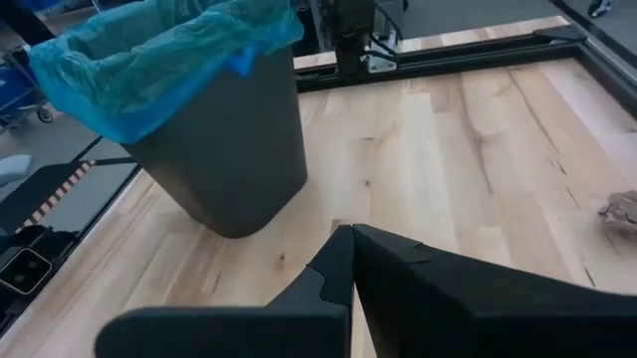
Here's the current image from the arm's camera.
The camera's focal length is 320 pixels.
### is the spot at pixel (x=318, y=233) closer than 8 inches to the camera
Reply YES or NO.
NO

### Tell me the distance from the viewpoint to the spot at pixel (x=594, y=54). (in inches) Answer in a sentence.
In camera coordinates, the spot at pixel (x=594, y=54) has a depth of 19.3 inches.

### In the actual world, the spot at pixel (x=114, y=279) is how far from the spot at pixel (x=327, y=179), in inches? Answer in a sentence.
The distance of the spot at pixel (x=114, y=279) from the spot at pixel (x=327, y=179) is about 11.6 inches.

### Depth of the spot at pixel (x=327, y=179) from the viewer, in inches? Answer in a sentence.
The camera is separated from the spot at pixel (x=327, y=179) by 17.3 inches.

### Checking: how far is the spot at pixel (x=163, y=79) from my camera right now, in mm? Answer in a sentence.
The spot at pixel (x=163, y=79) appears at a camera distance of 232 millimeters.

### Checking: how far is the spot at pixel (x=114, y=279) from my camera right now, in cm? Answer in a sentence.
From where the picture was taken, the spot at pixel (x=114, y=279) is about 39.3 centimeters away.

